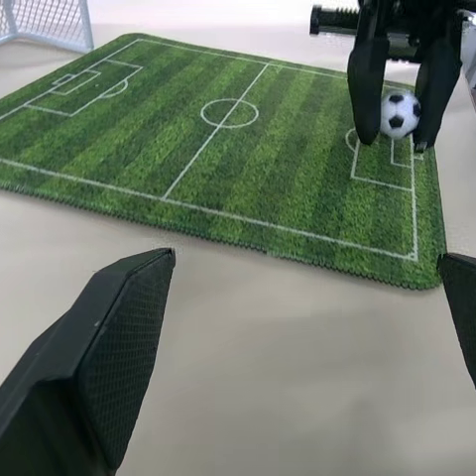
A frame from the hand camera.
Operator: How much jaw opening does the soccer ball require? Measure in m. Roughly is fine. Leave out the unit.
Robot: 0.02
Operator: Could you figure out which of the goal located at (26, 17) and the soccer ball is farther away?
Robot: goal
